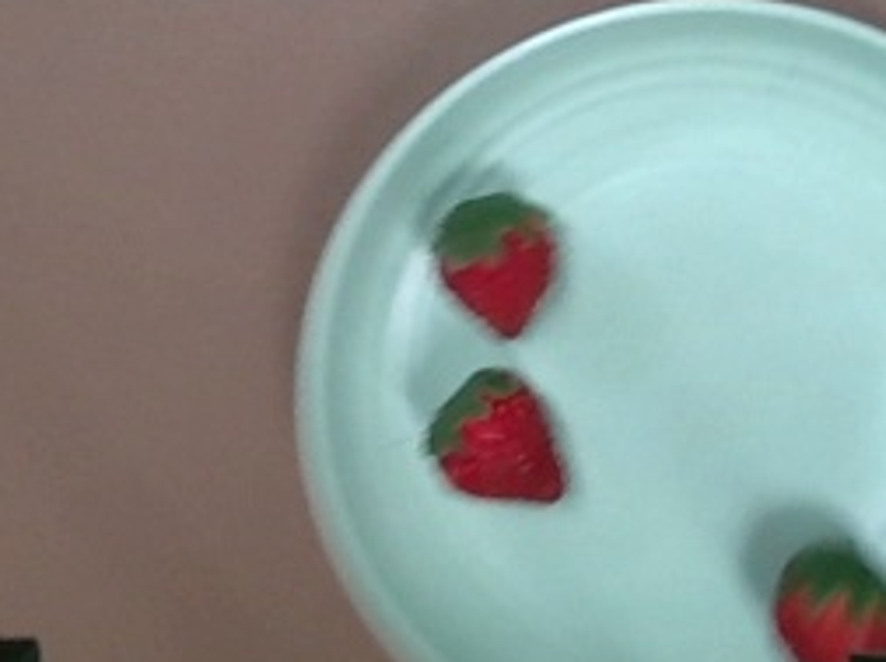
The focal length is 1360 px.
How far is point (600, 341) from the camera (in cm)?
35.4
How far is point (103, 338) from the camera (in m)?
0.373
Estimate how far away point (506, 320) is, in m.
0.334
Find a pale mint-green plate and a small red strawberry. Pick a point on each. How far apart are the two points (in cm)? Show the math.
Pale mint-green plate: pixel (824, 320), depth ~ 34.5 cm
Small red strawberry: pixel (492, 443), depth ~ 33.8 cm
Difference in the image plane ~ 8.9 cm
Depth difference = 34.5 - 33.8 = 0.7 cm
Straight-line distance = sqrt(difference in the image plane**2 + depth difference**2) = sqrt(8.9**2 + 0.7**2) = 8.9 cm
